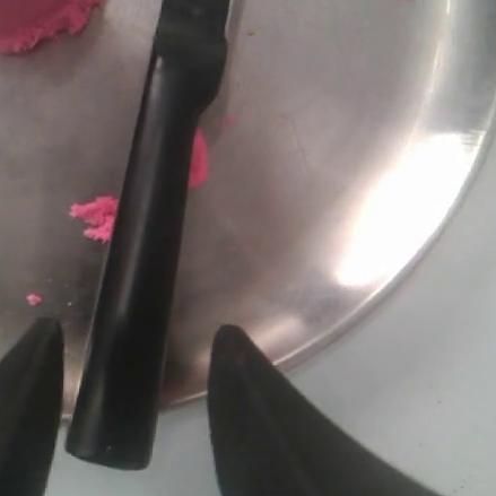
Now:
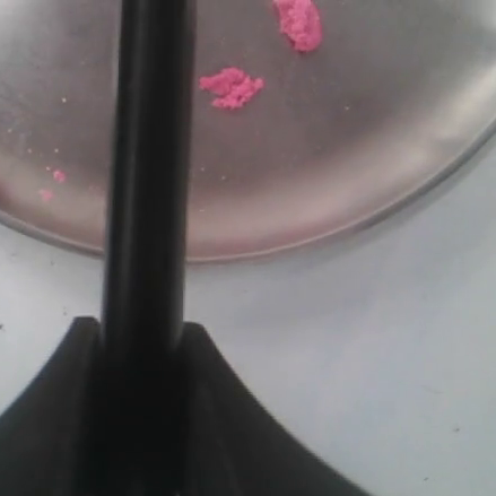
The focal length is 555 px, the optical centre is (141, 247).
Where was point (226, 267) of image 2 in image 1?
hidden
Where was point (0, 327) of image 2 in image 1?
out of view
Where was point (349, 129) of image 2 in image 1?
[231, 273]
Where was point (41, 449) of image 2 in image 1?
on the gripper
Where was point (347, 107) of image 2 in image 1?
[230, 249]
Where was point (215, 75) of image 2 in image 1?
[88, 203]
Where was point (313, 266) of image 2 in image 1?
[183, 417]
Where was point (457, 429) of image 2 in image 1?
out of view
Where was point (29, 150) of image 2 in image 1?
out of view
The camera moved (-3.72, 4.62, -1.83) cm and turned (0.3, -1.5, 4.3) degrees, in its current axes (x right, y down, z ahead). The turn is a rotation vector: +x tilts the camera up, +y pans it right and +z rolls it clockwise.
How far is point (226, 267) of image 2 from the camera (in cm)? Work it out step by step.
In image 1: hidden, so can't triangulate
Depth ≈ 19.0 cm
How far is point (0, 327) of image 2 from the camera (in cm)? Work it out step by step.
In image 1: out of view, so can't triangulate
Depth ≈ 18.9 cm
